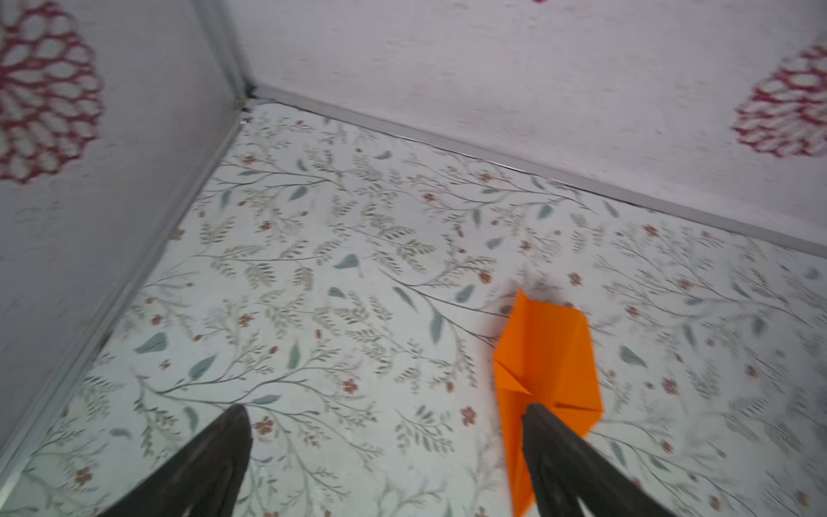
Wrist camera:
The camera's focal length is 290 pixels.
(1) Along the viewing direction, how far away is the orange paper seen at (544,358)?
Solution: 12.0in
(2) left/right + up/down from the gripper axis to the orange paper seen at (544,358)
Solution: 6.6in to the right / 5.5in down
